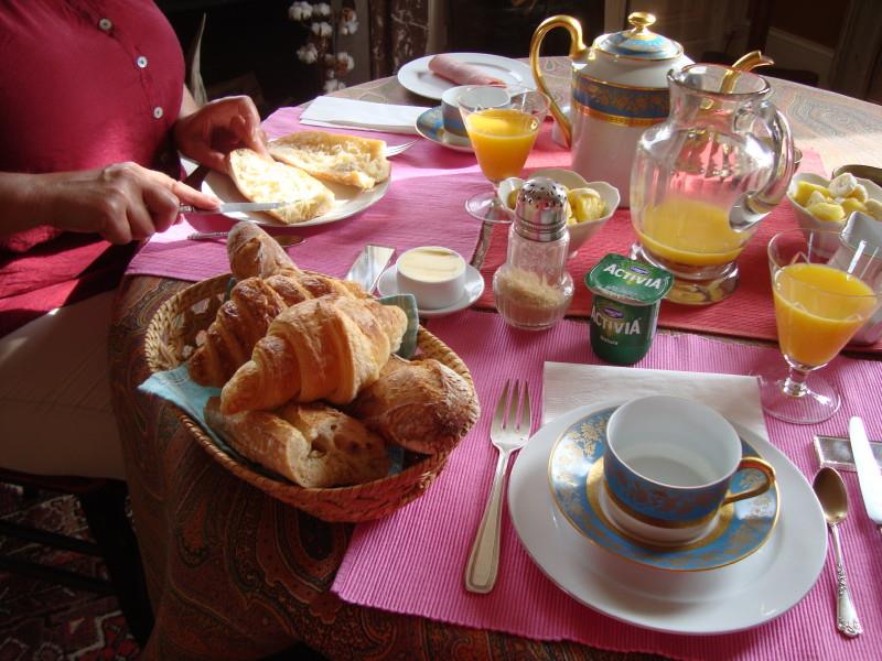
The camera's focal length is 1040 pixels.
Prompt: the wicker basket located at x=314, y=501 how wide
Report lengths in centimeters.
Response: 24.4 cm

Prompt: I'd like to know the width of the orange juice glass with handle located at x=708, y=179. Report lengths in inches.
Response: 6.3 in

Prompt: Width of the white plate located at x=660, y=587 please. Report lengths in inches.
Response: 8.7 in

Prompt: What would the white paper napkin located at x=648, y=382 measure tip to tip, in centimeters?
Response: 19.9 cm

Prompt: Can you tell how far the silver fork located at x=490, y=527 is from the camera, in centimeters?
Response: 79.5 cm

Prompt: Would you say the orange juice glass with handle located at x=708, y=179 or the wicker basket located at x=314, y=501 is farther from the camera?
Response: The orange juice glass with handle

